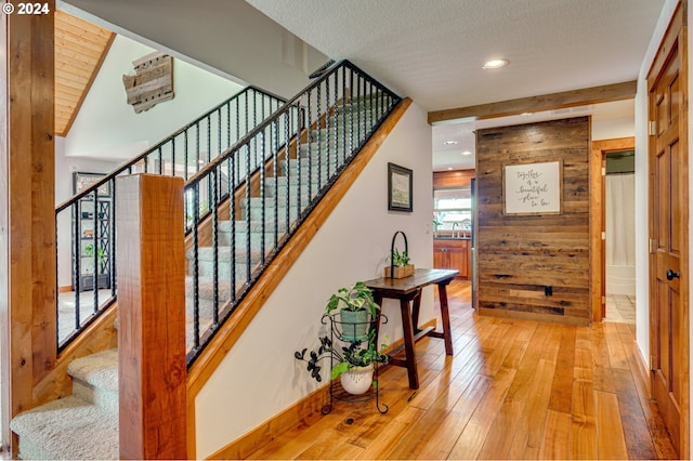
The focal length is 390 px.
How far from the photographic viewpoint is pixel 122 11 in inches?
109

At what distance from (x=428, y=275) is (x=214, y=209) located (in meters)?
2.12

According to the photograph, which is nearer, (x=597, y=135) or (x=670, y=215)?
(x=670, y=215)

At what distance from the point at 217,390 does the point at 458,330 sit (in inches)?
123

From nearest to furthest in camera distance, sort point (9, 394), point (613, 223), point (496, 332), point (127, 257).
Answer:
point (127, 257)
point (9, 394)
point (496, 332)
point (613, 223)

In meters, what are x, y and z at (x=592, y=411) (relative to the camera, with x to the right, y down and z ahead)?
(1.50, 1.11, 2.40)

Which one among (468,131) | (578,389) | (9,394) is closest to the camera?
(9,394)

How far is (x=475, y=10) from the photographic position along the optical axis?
7.28ft

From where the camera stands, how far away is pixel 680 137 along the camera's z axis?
6.00 ft

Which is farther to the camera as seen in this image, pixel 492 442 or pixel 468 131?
pixel 468 131

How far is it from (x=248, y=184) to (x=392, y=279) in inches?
61.7

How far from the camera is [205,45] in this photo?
3436 mm

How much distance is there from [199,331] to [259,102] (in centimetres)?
315

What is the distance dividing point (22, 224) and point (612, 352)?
4461mm

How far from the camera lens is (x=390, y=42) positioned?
2.65 meters

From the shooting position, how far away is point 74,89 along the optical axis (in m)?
6.17

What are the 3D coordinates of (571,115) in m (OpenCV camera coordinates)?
(2.48, -1.27, 4.34)

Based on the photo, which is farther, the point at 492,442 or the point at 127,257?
the point at 492,442

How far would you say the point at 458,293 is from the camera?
21.5ft

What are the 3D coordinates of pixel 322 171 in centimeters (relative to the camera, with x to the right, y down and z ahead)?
(-20, -48, 324)

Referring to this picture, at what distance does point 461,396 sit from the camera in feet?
8.68

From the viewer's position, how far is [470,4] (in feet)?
7.09

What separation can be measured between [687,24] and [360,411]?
259cm
